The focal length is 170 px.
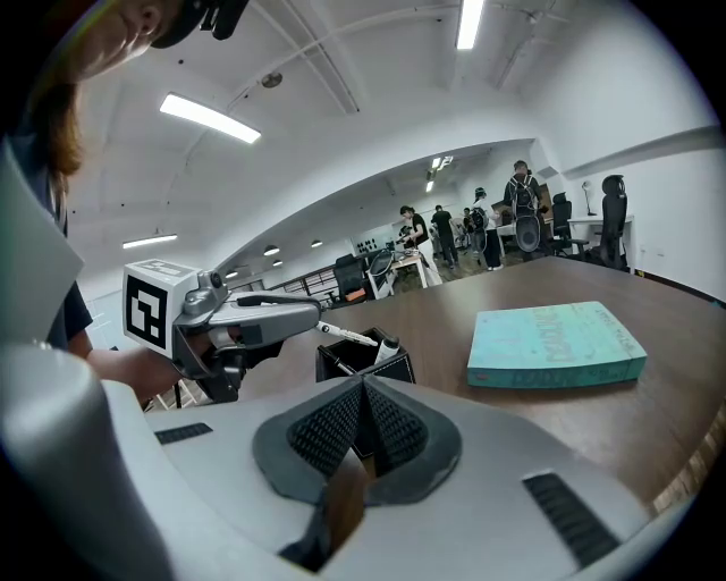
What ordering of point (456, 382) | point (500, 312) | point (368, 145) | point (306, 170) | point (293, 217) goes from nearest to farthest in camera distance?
1. point (456, 382)
2. point (500, 312)
3. point (368, 145)
4. point (306, 170)
5. point (293, 217)

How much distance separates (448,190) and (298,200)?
521.0 cm

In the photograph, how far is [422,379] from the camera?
0.257 metres

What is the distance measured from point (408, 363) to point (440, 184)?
689.3cm

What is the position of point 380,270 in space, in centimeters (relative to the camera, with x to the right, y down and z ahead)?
(20.6, -25.5, 218.5)

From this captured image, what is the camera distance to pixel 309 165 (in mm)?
2505

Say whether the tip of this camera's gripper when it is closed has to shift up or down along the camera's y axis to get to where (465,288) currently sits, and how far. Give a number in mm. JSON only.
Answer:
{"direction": "up", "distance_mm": 59}

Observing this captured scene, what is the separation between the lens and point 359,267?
2707 millimetres

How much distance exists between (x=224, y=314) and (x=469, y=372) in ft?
0.952

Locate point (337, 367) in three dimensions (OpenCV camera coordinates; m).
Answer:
(-0.033, 0.094, 0.197)

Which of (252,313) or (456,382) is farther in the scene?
(456,382)

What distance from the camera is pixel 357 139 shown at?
221.7cm

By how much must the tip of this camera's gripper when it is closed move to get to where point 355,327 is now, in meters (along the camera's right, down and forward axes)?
(-0.024, 0.073, 0.470)

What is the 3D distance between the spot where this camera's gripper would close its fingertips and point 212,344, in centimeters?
13.8

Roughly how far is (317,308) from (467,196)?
22.980ft

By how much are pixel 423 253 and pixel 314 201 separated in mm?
2016

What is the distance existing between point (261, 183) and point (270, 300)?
384.4 cm

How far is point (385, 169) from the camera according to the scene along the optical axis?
229.4cm

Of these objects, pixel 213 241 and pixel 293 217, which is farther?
pixel 213 241

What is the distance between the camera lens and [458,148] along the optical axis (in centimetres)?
192.8

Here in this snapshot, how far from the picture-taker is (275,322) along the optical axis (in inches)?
5.43

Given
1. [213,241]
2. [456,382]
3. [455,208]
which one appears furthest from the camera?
[455,208]

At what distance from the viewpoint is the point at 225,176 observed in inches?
106.29

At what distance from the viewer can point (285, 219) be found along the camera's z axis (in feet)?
9.619

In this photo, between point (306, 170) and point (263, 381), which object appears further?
point (306, 170)

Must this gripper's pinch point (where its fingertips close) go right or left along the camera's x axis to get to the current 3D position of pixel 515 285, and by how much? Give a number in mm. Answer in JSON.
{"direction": "right", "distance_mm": 492}

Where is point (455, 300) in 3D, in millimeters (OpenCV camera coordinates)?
(295, 32, 519)
